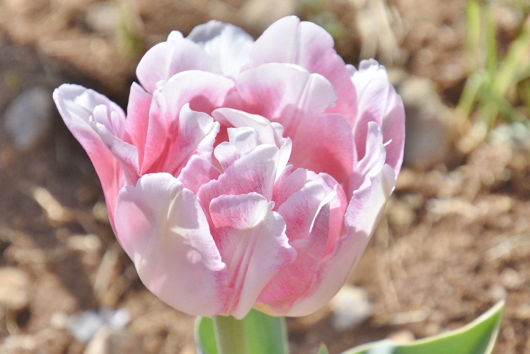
gripper aperture needed for the pink tulip?
Answer:
Probably around 7.5 cm.
depth of the outer petal at (x=347, y=244)
Answer:
23.7 cm from the camera.
What's the depth to the pink tulip?
Answer:
The camera is 22.7 cm from the pink tulip.
